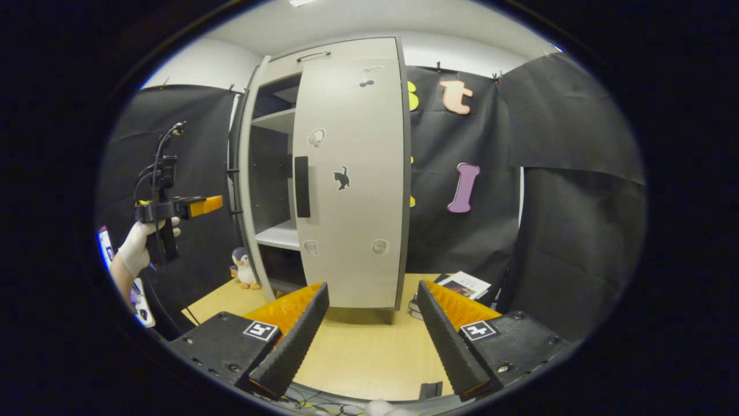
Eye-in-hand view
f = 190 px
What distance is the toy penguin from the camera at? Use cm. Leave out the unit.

66.0

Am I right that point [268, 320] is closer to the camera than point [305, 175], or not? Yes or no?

yes

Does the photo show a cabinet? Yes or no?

yes

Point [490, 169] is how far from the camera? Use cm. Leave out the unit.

82.0

